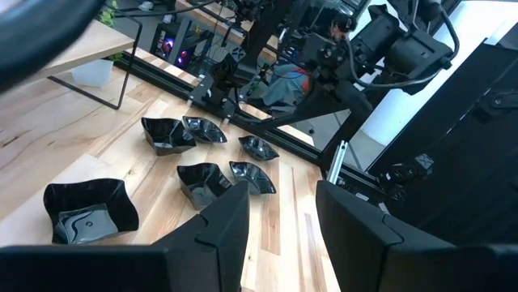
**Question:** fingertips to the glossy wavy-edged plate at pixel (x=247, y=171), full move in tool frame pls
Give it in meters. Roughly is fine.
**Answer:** You'd move 0.04m to the left, 0.17m down and 0.38m forward.

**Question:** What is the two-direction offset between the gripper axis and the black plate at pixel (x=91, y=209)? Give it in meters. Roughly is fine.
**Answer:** In the gripper's frame, pointing the fingers straight at the black plate at pixel (x=91, y=209) calls for a shift of 0.23m to the left and 0.13m down.

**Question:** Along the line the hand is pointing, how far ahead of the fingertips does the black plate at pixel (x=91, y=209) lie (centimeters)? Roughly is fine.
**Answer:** Approximately 19cm.

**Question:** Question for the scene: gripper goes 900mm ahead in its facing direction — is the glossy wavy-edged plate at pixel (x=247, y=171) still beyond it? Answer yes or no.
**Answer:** No

